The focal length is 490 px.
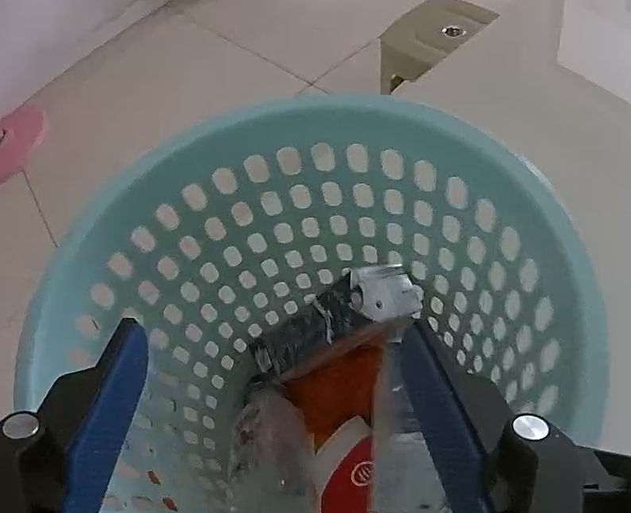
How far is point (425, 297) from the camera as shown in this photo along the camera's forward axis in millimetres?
341

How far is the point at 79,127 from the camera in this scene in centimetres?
134.1

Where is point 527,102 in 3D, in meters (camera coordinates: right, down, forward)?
(0.259, -0.180, 0.534)

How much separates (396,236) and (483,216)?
0.262 feet

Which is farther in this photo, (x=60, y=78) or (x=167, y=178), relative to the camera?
(x=60, y=78)

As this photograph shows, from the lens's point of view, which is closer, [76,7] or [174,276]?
[174,276]

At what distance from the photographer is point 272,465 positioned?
0.307 metres

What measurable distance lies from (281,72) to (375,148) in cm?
111.5

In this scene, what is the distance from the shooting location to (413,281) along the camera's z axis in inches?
13.06

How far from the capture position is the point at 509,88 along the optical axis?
55.2 cm

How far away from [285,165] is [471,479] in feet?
0.739

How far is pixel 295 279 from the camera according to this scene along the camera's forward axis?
0.366m

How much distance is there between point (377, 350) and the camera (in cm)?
35.5

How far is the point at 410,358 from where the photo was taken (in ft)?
0.359

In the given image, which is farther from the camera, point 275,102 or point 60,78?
point 60,78

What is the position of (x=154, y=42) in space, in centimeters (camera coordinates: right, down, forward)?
(-54.6, -72.5, 149.9)

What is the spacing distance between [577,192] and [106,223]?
43.9 centimetres

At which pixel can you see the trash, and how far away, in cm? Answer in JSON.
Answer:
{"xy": [343, 410], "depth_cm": 35.0}
